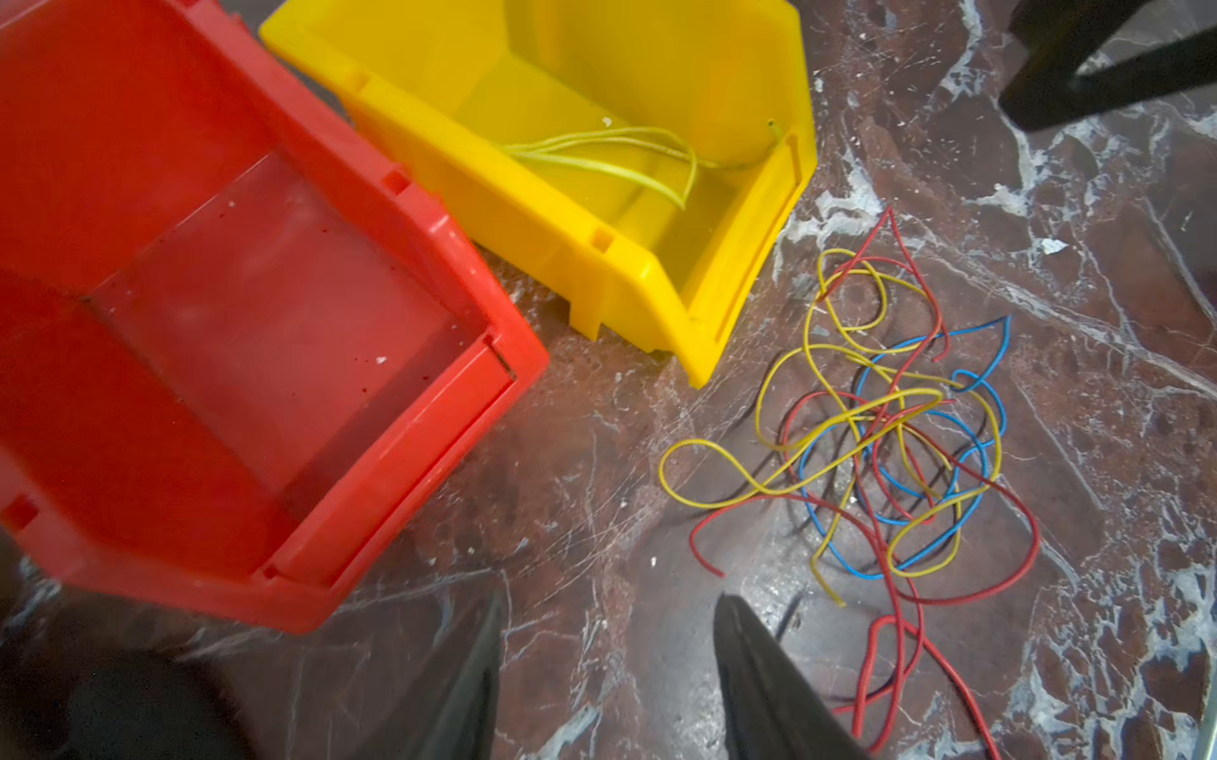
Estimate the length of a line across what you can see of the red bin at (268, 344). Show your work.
Actual size ≈ 16.1 cm
Edge pixels: (273, 60), (273, 626)
Size in pixels = 626 − 60 = 566 px
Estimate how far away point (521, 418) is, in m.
0.191
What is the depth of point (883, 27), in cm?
27.1
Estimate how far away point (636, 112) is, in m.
0.219
